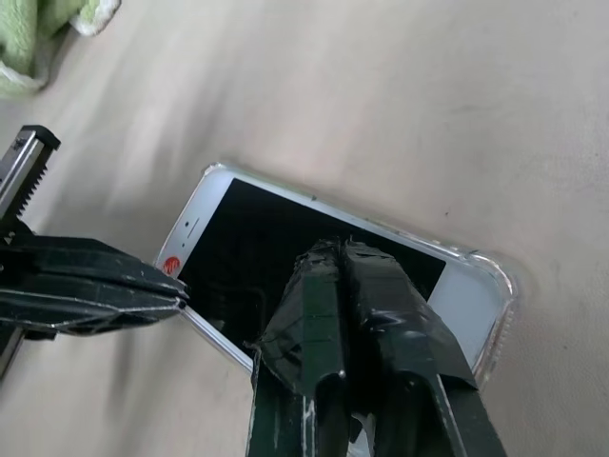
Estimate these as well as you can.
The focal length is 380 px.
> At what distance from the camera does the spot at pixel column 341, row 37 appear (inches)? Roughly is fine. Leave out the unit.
6
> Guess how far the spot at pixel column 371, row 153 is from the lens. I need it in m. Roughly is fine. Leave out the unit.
0.13
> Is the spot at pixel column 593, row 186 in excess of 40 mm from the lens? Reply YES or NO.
YES
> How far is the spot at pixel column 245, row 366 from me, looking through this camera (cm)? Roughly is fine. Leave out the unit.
12
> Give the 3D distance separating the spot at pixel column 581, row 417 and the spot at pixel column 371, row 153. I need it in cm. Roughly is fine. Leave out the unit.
9
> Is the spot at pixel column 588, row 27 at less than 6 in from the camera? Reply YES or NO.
YES
